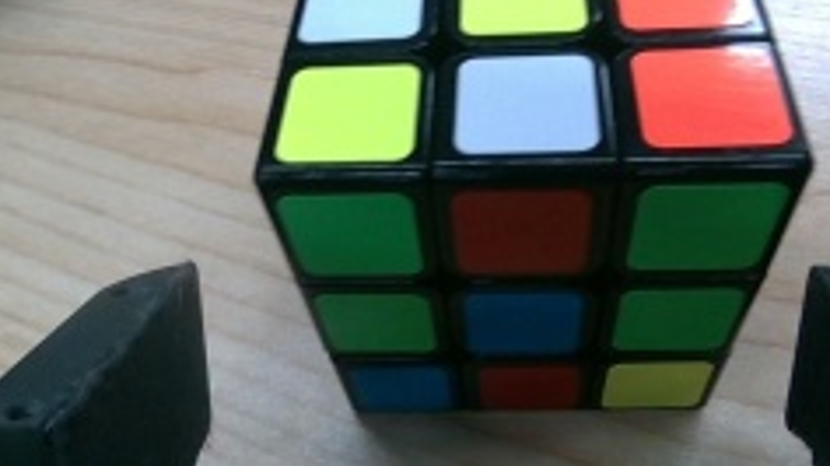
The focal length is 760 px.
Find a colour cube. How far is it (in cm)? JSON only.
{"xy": [520, 138], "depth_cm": 7.7}
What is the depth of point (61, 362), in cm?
7.0
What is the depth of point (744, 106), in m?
0.08
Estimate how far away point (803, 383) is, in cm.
9.1
